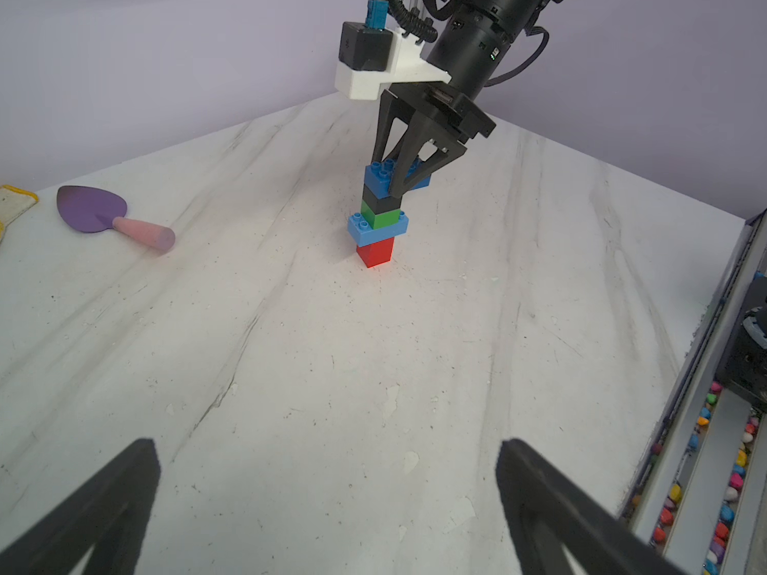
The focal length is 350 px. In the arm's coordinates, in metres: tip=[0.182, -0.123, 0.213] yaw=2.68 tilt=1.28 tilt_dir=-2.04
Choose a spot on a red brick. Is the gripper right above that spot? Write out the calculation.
Red brick: at (377, 253)
Where the gripper would land: (329, 571)
Error right in the image ~ 0.056 m
Error up in the image ~ 0.276 m
Image right, in the arm's axes = (cos(yaw), sin(yaw)) = (cos(2.68), sin(2.68)) = (-0.895, 0.445)
Image up, in the arm's axes = (-sin(yaw), cos(yaw)) = (-0.445, -0.895)
Move = error right * image right + error up * image up = 0.056 * (-0.895, 0.445) + 0.276 * (-0.445, -0.895) = (-0.173, -0.222) m
Goal = tip + move = (0.182, -0.123) + (-0.173, -0.222) = (0.009, -0.345) m
Distance to move = sqrt((-0.173)**2 + (-0.222)**2) = 0.281 m
Lined up (within 0.02 m)? 0.281 >= 0.02, so no
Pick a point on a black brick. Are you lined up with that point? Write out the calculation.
Black brick: at (377, 202)
Where the gripper would land: (329, 571)
Error right in the image ~ 0.047 m
Error up in the image ~ 0.268 m
Image right, in the arm's axes = (cos(yaw), sin(yaw)) = (cos(2.68), sin(2.68)) = (-0.895, 0.445)
Image up, in the arm's axes = (-sin(yaw), cos(yaw)) = (-0.445, -0.895)
Move = error right * image right + error up * image up = 0.047 * (-0.895, 0.445) + 0.268 * (-0.445, -0.895) = (-0.161, -0.219) m
Goal = tip + move = (0.182, -0.123) + (-0.161, -0.219) = (0.021, -0.342) m
Distance to move = sqrt((-0.161)**2 + (-0.219)**2) = 0.272 m
Lined up (within 0.02 m)? 0.272 >= 0.02, so no
